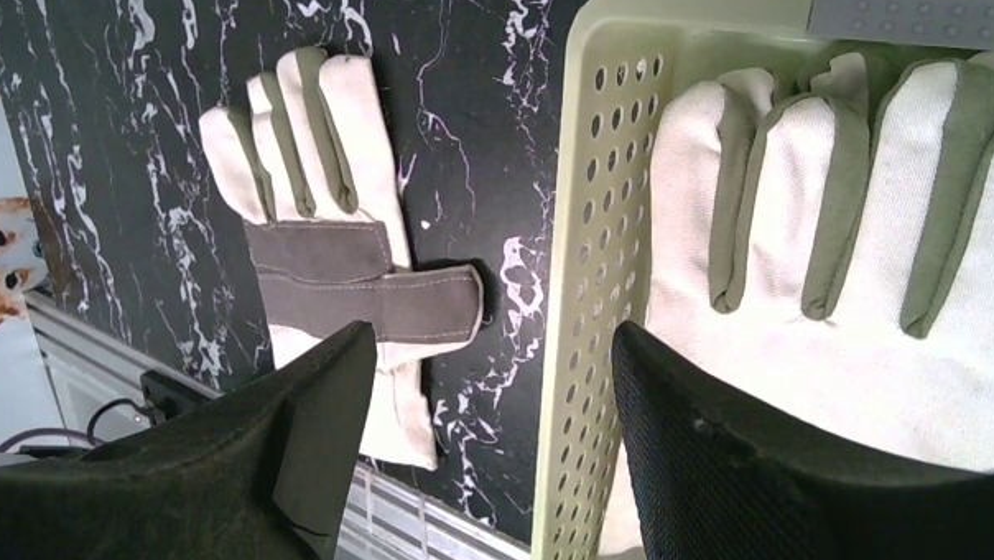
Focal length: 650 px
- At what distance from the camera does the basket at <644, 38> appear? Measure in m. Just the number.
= 0.214
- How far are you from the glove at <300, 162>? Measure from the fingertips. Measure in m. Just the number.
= 0.264
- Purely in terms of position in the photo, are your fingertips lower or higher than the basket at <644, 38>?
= Lower.
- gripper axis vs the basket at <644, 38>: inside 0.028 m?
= No.
